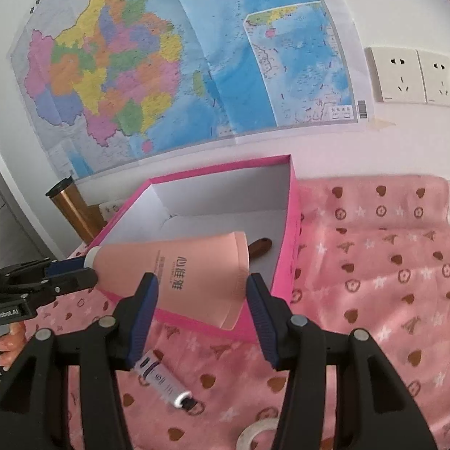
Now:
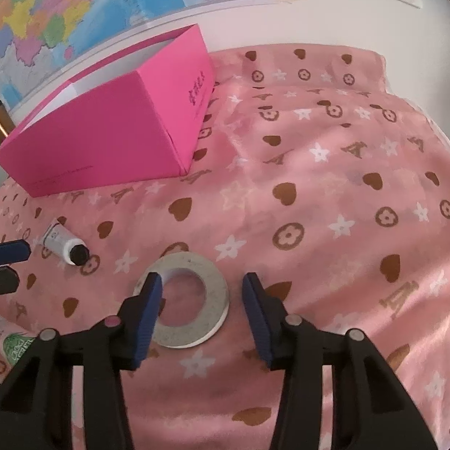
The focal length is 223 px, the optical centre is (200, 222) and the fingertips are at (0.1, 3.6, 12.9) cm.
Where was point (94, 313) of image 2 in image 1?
[201, 444]
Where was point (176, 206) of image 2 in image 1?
[273, 382]
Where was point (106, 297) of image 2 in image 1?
[212, 435]
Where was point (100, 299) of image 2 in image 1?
[205, 435]
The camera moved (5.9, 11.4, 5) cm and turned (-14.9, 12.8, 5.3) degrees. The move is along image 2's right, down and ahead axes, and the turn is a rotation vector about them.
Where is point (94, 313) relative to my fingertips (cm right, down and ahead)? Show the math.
Match in image 1: (201, 444)
Lens distortion: too large to triangulate
Depth by eye: about 14.2 cm
Right of the camera: about -7.8 cm
Down from the camera: about 6.7 cm
Offset = (right, down, depth) - fingertips = (-7.8, 6.7, 14.2) - (0.1, 3.6, 12.9) = (-7.9, 3.1, 1.3) cm
Between the fingers? no
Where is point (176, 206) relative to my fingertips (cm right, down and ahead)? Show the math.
Match in image 1: (273, 382)
Lens distortion: too large to triangulate
Depth by eye: about 17.0 cm
Right of the camera = (x - centre x) * depth / focal length = (176 - 200) * 17.0 / 223 = -1.8 cm
Down from the camera = (y - centre y) * depth / focal length = (206 - 222) * 17.0 / 223 = -1.2 cm
Offset = (right, down, depth) - fingertips = (-1.8, -1.2, 17.0) - (0.1, 3.6, 12.9) = (-1.9, -4.8, 4.1) cm
Between the fingers? no
